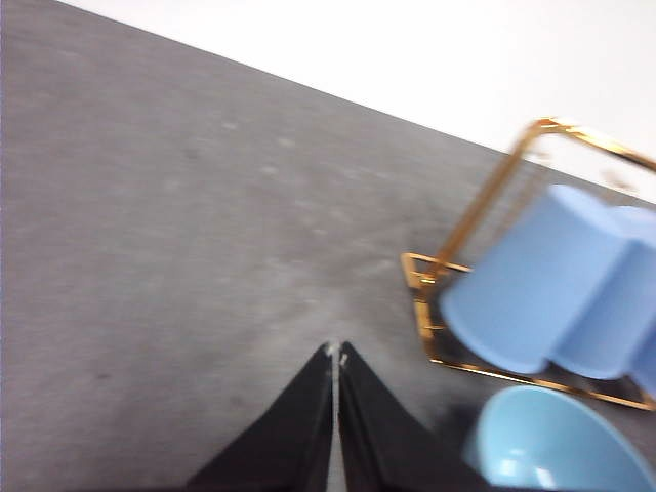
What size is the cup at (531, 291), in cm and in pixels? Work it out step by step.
True size ≈ 12.1 cm
Edge pixels: (473, 350), (609, 214)
Size in pixels = √((609 - 473)² + (350 - 214)²) = 192 px
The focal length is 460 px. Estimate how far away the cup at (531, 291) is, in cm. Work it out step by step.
Distance = focal length · true size / size in pixels = 460 · 12.1 / 192 = 29.0 cm
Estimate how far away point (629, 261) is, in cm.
30.4
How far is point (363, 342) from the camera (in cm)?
34.7
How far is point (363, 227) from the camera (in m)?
0.47
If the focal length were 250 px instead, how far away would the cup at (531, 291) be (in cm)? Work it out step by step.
Distance = focal length · true size / size in pixels = 250 · 12.1 / 192 = 15.8 cm
